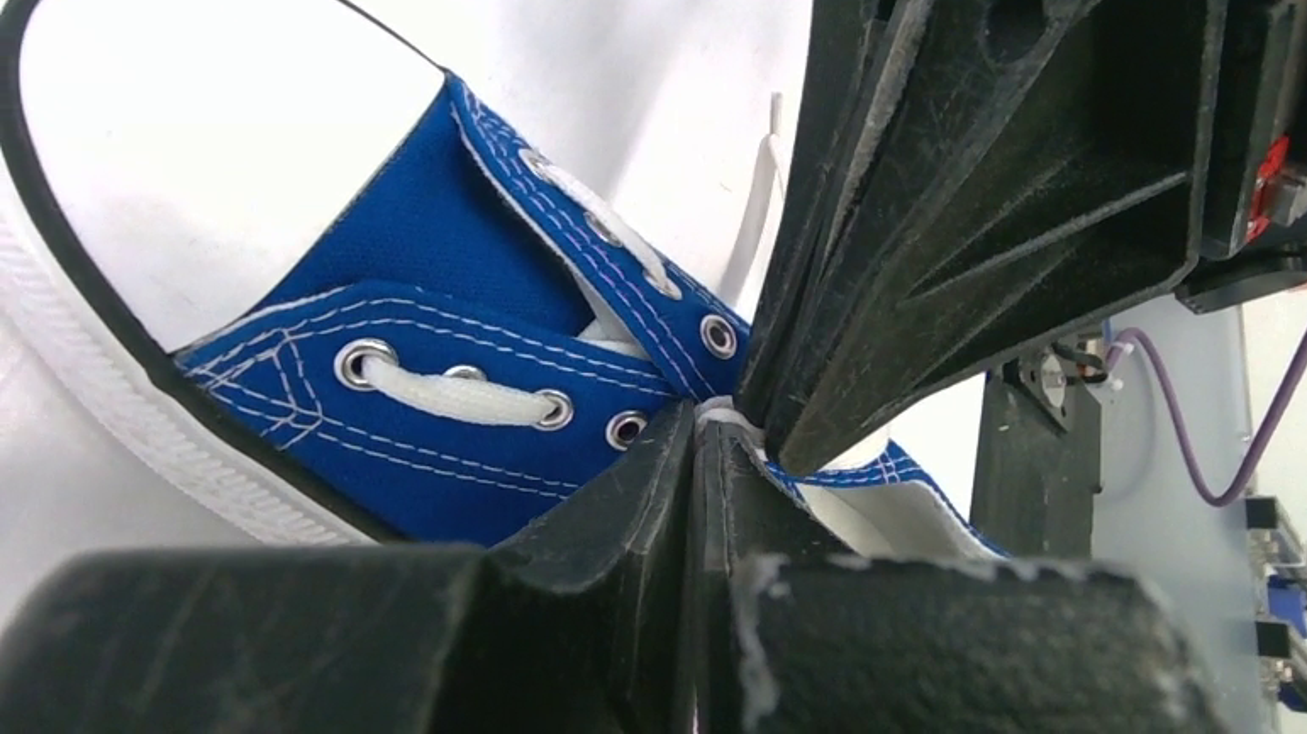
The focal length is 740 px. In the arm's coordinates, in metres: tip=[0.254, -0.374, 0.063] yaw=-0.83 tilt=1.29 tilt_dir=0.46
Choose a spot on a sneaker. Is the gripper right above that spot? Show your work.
Sneaker: at (351, 311)
Going straight down, the gripper lands at: (705, 416)
Offset right in the picture ~ -0.065 m
Offset up in the picture ~ 0.011 m
Picture right, in the arm's axes = (cos(yaw), sin(yaw)) = (cos(-0.83), sin(-0.83)) = (0.675, -0.738)
Picture up, in the arm's axes = (-sin(yaw), cos(yaw)) = (0.738, 0.675)
Move = offset right * picture right + offset up * picture up = -0.065 * (0.675, -0.738) + 0.011 * (0.738, 0.675) = (-0.036, 0.055) m
Target = tip + move = (0.254, -0.374) + (-0.036, 0.055) = (0.218, -0.319) m
Distance to move = sqrt((-0.036)**2 + 0.055**2) = 0.066 m
Lined up (within 0.02 m)? 0.066 >= 0.02, so no
